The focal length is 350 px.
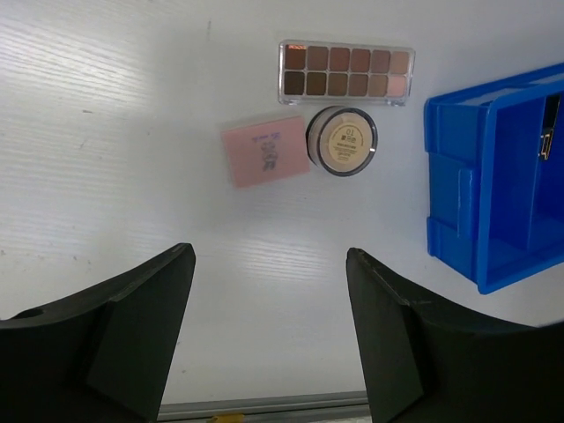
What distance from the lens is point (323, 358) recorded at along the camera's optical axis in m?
0.430

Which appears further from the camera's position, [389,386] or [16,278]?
[16,278]

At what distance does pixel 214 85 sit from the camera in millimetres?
283

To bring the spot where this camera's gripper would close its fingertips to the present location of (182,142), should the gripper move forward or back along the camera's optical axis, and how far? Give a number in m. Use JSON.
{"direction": "forward", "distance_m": 0.141}

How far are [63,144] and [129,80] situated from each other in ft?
0.233

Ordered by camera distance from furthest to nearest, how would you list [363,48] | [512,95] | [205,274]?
[205,274]
[363,48]
[512,95]

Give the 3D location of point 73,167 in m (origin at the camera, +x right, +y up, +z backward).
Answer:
(-0.165, 0.037, -0.271)

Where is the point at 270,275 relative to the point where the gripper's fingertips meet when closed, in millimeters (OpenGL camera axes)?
(-6, -47, -213)

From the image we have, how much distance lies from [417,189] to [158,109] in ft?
0.913

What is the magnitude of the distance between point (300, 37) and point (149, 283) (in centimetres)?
25.9

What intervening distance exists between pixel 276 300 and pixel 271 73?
229mm

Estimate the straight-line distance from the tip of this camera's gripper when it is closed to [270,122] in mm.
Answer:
182

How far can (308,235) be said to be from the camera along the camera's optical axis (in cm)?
36.1

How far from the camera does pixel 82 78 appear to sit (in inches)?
9.94

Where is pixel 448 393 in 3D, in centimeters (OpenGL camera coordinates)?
(3.0, -3.3, -6.2)

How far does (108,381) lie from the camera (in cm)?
7.9

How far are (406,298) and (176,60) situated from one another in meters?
0.255

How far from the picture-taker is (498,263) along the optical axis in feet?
1.252

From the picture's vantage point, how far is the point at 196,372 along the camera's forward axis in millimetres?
376

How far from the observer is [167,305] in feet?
0.386

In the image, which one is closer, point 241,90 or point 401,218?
point 241,90

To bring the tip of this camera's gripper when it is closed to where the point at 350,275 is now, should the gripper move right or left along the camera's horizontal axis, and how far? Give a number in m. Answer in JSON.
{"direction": "right", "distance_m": 0.034}

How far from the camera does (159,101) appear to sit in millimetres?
274

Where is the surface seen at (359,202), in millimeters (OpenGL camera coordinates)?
(81, 13, -366)

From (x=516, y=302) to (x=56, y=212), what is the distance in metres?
0.603

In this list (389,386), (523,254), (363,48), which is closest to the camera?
(389,386)

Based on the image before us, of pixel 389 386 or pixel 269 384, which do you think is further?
pixel 269 384
